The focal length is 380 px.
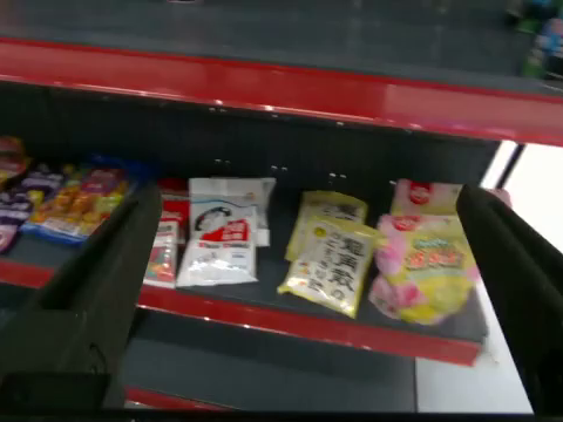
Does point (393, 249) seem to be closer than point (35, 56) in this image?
No

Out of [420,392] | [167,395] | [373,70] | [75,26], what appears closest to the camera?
[373,70]

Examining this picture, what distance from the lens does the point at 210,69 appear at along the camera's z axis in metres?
0.352

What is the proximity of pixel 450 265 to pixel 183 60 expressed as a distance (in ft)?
1.498

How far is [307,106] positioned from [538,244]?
0.902 ft

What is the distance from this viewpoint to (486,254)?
11.2 centimetres

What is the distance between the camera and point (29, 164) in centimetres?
88.7

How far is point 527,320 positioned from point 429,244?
1.593ft

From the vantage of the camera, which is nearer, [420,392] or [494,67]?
[494,67]

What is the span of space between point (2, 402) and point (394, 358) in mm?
1054

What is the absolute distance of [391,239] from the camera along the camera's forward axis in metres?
0.551

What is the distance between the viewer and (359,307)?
0.644m

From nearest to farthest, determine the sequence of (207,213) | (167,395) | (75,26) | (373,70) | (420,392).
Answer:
(373,70)
(75,26)
(207,213)
(167,395)
(420,392)

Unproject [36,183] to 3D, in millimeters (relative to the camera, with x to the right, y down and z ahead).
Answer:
(-526, -59, 821)

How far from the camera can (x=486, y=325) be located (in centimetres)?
63.9

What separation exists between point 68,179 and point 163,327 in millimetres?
461

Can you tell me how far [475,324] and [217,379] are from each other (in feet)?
2.026

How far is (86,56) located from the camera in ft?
1.205

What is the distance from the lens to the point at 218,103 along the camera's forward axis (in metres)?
0.361

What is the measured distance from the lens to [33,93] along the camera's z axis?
2.594 feet

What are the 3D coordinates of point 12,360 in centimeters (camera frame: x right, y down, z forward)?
(-4.7, 2.6, 6.7)

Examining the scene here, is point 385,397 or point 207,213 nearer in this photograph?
point 207,213

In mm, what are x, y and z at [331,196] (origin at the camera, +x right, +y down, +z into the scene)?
(107, -30, 815)
